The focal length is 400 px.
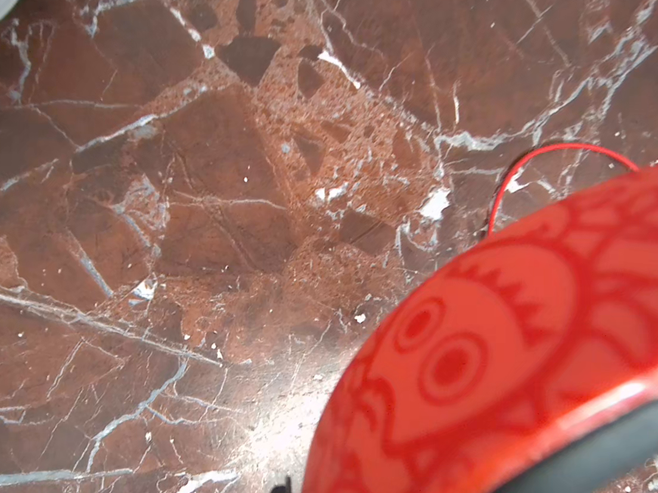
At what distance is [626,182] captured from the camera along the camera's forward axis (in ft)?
0.212

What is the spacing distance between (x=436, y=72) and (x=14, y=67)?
218 millimetres

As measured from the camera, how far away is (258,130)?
21.9 centimetres

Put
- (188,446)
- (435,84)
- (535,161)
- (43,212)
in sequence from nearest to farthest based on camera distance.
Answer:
(43,212)
(188,446)
(435,84)
(535,161)

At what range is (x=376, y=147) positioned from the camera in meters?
0.237

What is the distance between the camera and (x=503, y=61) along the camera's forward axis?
0.830 ft

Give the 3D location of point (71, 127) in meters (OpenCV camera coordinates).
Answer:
(-0.128, -0.055, 0.196)

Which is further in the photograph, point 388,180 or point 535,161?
point 535,161

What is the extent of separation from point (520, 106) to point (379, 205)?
0.342 ft

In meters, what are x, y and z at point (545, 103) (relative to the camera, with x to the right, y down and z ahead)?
(0.131, -0.080, 0.263)

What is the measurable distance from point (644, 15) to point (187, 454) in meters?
0.376

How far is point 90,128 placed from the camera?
0.198 m

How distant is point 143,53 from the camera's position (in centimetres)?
20.2

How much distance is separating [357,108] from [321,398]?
16.0cm

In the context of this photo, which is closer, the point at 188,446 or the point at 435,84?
the point at 188,446

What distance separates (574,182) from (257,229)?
0.672ft

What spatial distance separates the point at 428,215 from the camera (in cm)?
24.9

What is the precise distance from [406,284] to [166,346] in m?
0.144

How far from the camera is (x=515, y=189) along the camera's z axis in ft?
0.861

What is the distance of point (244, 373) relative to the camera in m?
0.227

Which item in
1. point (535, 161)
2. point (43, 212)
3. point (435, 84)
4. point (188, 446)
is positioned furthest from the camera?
point (535, 161)

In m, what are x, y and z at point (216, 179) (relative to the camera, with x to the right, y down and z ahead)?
(-0.062, -0.033, 0.216)

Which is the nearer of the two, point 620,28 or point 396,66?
point 396,66
